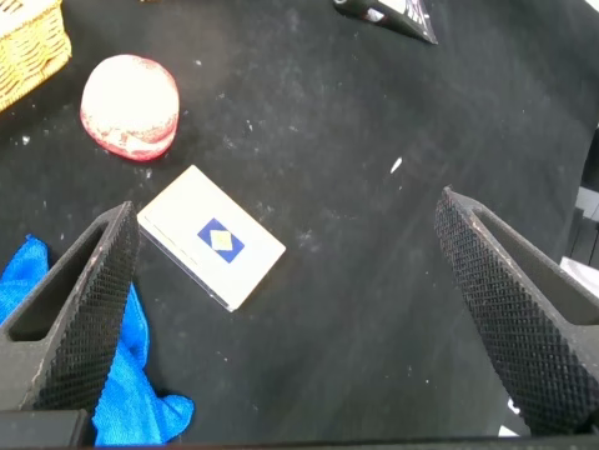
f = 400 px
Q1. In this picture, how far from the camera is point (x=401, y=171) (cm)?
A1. 40.2 cm

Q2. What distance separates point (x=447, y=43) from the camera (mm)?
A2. 494 mm

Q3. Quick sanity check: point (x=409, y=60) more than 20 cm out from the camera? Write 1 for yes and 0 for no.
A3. 1

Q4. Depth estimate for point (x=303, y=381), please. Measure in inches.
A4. 11.7 in

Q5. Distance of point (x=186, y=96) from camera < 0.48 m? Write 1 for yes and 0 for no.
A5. 1

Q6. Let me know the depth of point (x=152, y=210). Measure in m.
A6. 0.278 m

